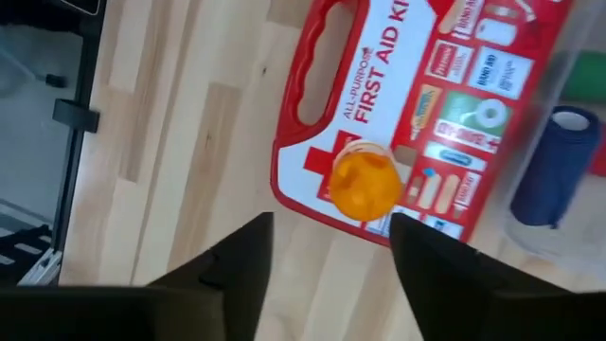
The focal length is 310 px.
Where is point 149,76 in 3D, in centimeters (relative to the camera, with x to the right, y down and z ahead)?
(-17.4, -10.8, 34.4)

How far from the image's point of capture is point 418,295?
85 millimetres

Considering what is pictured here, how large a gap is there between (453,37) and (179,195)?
0.308 m

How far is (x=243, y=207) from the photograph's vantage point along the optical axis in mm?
341

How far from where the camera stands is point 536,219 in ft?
0.840

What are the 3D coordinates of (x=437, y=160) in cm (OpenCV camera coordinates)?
(9.7, -0.8, 22.0)

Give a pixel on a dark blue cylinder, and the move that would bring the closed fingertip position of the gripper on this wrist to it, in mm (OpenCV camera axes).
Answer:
(554, 165), offset (168, -23, 107)

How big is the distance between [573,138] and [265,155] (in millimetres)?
255

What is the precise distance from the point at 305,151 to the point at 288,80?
2.44 inches

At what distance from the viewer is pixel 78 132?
0.362 meters

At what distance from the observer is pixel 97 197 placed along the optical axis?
0.372m

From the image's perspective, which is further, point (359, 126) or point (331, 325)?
point (331, 325)

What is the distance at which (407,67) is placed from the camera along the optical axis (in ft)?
0.715

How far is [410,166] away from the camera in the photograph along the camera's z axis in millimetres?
224

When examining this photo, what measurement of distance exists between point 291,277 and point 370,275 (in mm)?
86

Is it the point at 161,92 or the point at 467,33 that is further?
the point at 161,92

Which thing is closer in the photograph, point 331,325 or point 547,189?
point 547,189

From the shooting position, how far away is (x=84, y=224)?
0.379 m
